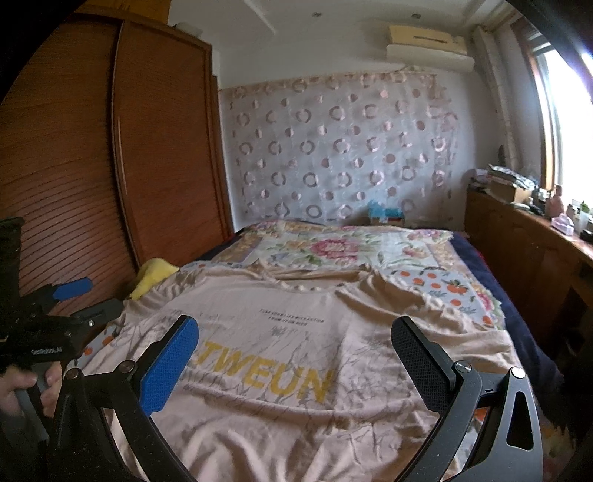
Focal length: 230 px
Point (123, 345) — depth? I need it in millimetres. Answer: 274
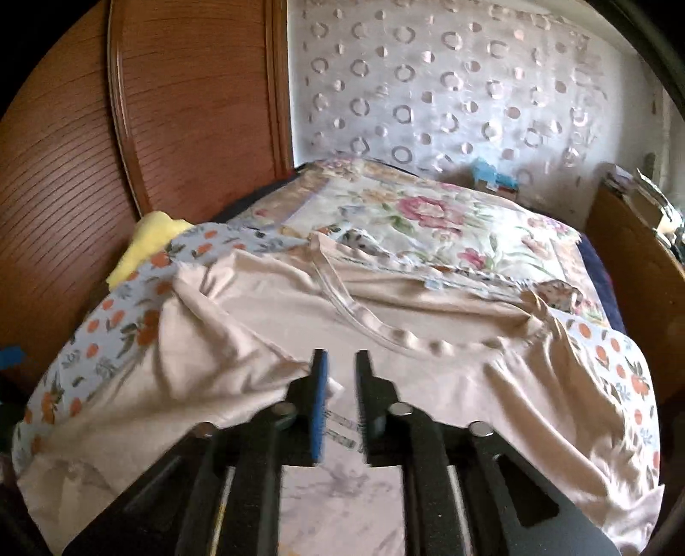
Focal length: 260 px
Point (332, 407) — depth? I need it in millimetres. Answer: 155
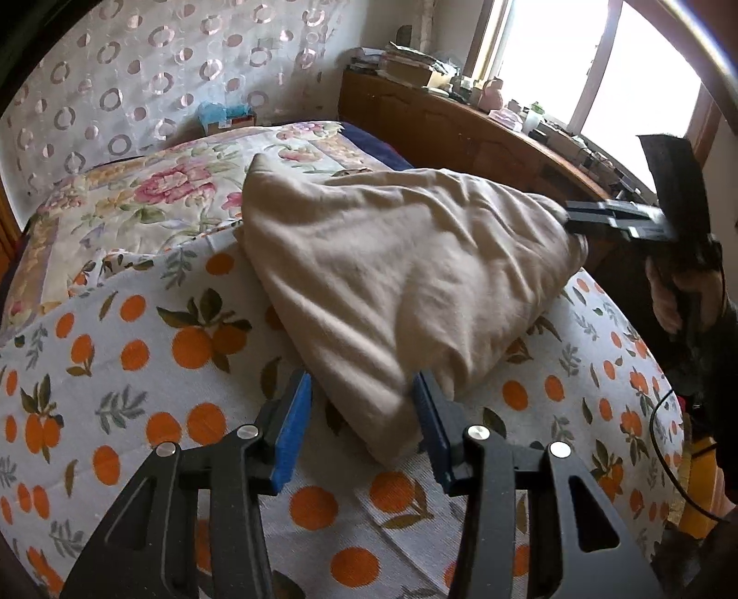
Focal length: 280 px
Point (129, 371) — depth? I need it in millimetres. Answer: 112
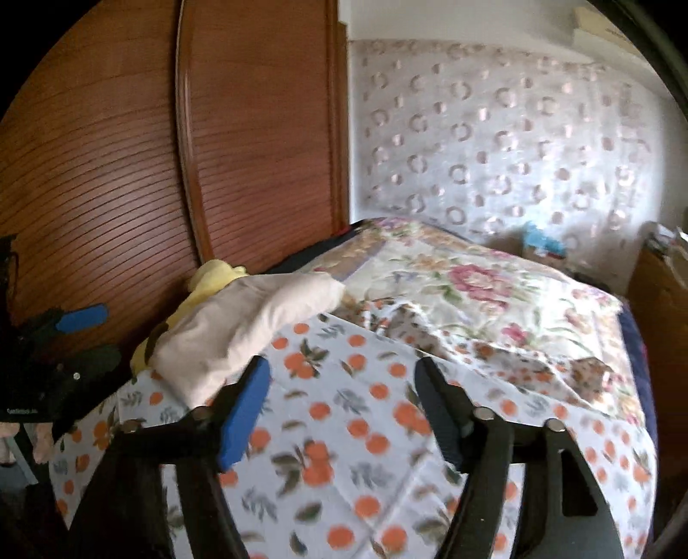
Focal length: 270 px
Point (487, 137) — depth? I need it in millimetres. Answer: 1347
